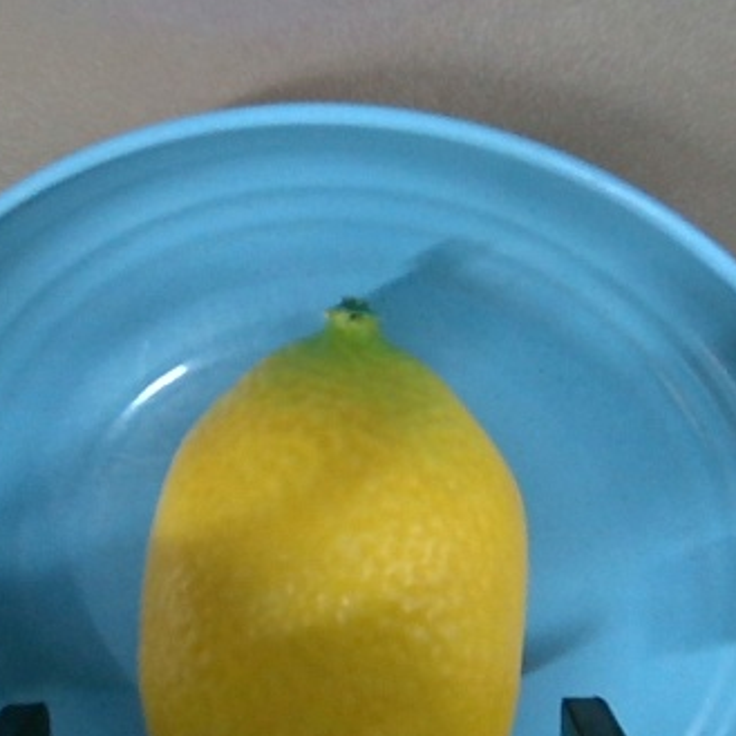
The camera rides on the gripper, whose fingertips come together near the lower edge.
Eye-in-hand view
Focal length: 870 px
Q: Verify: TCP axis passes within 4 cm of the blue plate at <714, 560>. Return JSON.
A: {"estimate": false}
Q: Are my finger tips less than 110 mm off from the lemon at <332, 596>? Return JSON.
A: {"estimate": true}
